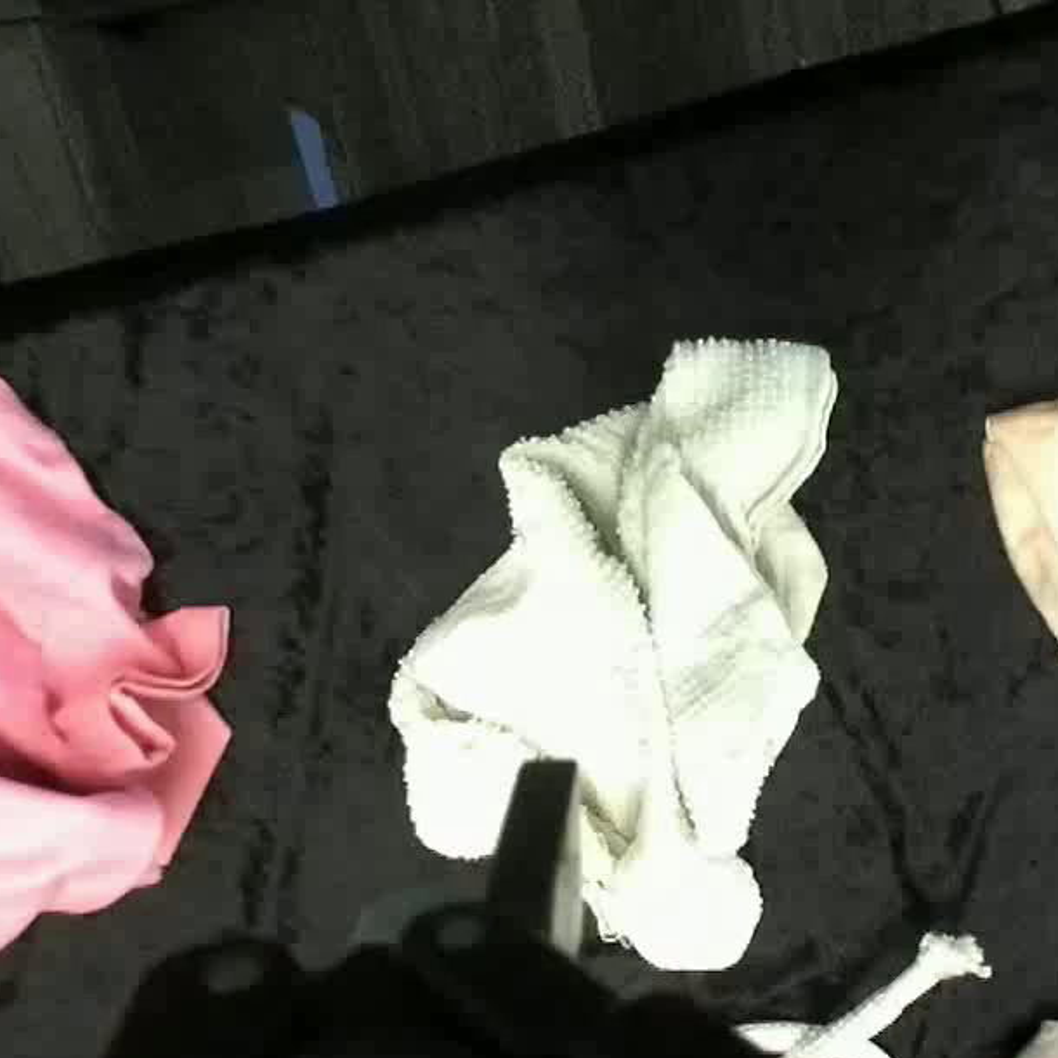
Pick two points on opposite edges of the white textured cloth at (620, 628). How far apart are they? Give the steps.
Physical size ≈ 13.0 cm
Opposite edges: (466, 590), (815, 676)
Apparent size = sqrt((815 - 466)^2 + (676 - 590)^2) = 359 px
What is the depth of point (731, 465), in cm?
42.9
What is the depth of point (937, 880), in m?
0.549
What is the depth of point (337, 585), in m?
0.475
